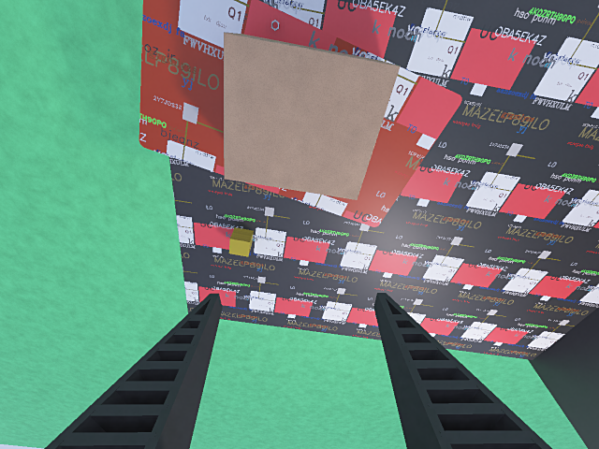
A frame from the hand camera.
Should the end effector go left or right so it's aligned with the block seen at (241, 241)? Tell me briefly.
Left, no doubt.
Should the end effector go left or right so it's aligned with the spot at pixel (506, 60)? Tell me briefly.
Right, no doubt.
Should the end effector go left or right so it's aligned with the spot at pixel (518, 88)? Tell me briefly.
Right, no doubt.
